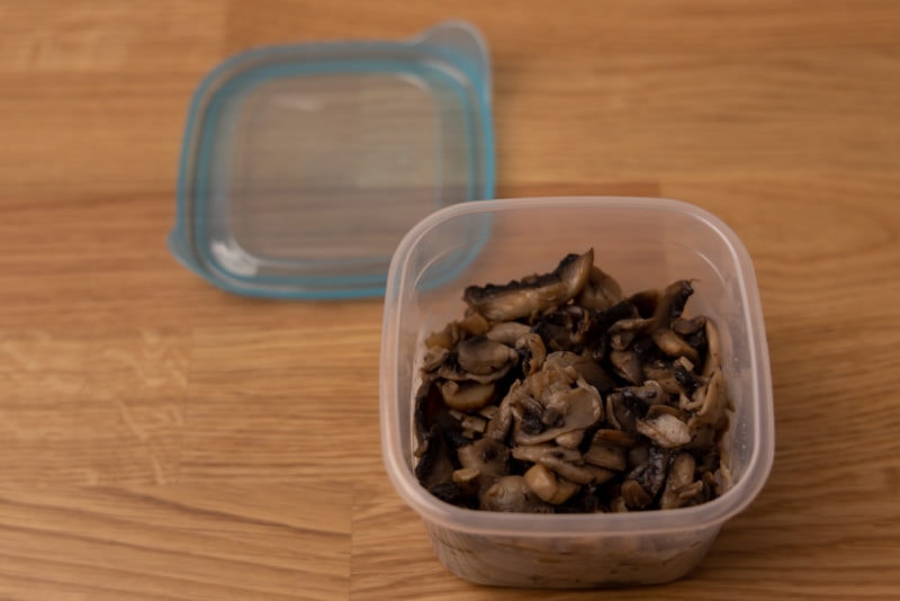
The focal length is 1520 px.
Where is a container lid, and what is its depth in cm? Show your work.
Pixel: (331, 159)
Edge pixels: (169, 244), (488, 73)
Apparent size = √((488 - 169)² + (244 - 73)²) = 362 px
True size ≈ 14.7 cm
Depth = focal length × true size / apparent size = 1520 × 14.7 / 362 = 61.7 cm
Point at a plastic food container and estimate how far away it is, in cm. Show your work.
Pixel: (637, 268)
Edge pixels: (556, 200), (600, 585)
Apparent size = √((600 - 556)² + (585 - 200)²) = 388 px
True size ≈ 12.3 cm
Depth = focal length × true size / apparent size = 1520 × 12.3 / 388 = 48.2 cm
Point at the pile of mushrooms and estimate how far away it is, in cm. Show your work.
Pixel: (572, 398)
Edge pixels: (416, 401), (725, 394)
Apparent size = √((725 - 416)² + (401 - 394)²) = 309 px
True size ≈ 9.5 cm
Depth = focal length × true size / apparent size = 1520 × 9.5 / 309 = 46.7 cm
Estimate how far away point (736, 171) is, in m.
0.58
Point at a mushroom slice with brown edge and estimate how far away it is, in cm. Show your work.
Pixel: (531, 290)
Edge pixels: (473, 308), (590, 271)
Apparent size = √((590 - 473)² + (308 - 271)²) = 123 px
True size ≈ 4.0 cm
Depth = focal length × true size / apparent size = 1520 × 4.0 / 123 = 49.4 cm
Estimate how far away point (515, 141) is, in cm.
60.6
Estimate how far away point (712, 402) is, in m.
0.46
